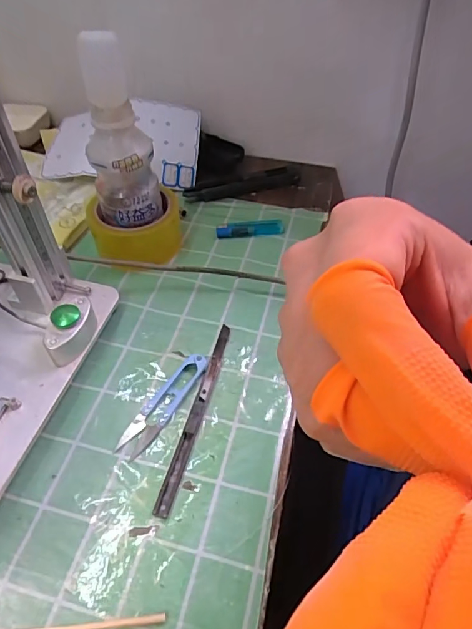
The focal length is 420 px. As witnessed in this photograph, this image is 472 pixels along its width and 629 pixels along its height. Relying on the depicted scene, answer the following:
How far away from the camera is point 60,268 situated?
397 mm

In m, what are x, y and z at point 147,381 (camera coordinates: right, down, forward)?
(-0.077, 0.058, 0.369)

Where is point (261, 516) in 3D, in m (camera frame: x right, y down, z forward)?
(0.018, 0.142, 0.298)

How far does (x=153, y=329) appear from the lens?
40.5 cm

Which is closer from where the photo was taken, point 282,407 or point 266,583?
point 266,583

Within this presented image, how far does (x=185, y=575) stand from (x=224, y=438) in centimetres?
9.6

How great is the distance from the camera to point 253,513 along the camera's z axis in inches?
11.79

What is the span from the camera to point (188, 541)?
11.30 inches

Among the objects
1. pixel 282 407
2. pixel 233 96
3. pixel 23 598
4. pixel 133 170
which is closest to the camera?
pixel 23 598

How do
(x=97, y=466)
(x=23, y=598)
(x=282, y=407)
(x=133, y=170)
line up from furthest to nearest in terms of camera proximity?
(x=133, y=170) > (x=282, y=407) > (x=97, y=466) > (x=23, y=598)

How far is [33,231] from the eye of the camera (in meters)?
0.342

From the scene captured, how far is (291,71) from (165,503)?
0.567m

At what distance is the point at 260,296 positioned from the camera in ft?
1.432

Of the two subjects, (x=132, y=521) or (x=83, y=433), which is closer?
(x=132, y=521)

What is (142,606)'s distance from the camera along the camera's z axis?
0.865 ft

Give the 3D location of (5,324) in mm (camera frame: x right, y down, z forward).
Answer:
(-204, 9, 376)

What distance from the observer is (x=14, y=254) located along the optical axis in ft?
1.130

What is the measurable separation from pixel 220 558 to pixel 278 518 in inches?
1.86

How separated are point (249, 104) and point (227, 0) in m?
0.216

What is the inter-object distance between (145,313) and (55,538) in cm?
20.1

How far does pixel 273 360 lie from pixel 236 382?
0.041 m

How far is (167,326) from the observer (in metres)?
0.408

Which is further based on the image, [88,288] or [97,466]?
[88,288]
